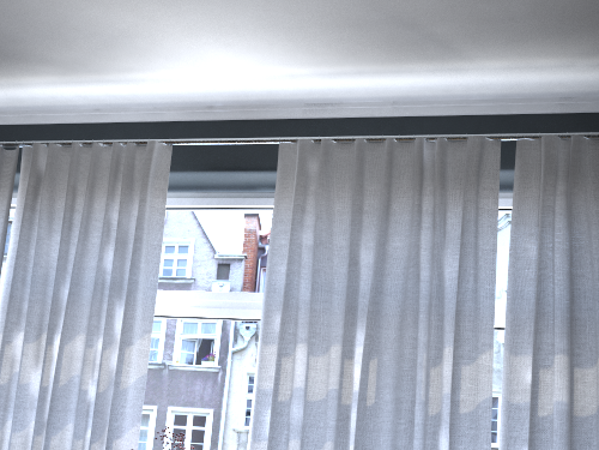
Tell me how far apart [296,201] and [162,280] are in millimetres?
835

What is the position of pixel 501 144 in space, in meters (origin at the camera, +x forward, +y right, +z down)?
(4.12, 0.77, -0.30)

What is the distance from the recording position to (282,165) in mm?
4110

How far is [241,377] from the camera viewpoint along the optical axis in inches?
169

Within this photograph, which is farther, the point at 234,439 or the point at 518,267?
the point at 234,439

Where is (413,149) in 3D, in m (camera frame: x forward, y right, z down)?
(3.99, 0.42, -0.28)

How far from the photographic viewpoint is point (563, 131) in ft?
13.4

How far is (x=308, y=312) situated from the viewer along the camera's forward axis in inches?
154

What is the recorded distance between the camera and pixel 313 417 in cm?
374

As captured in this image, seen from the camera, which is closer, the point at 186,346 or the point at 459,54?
the point at 459,54

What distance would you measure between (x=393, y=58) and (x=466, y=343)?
106cm

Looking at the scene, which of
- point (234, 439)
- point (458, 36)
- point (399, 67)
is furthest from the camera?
point (234, 439)

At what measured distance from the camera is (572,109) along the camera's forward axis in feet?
13.4

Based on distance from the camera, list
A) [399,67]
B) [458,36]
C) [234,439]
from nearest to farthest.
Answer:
[458,36]
[399,67]
[234,439]

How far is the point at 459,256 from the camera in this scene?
150 inches

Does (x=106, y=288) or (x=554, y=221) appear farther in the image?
(x=106, y=288)

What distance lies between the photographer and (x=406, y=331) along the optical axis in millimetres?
3751

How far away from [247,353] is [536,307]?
4.05 ft

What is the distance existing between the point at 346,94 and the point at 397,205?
54 cm

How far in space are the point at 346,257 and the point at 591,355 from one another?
0.93m

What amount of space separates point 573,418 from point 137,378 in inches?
62.6

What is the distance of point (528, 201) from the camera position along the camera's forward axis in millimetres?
3845

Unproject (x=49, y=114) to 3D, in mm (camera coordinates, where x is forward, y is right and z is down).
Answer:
(4619, -1089, -479)
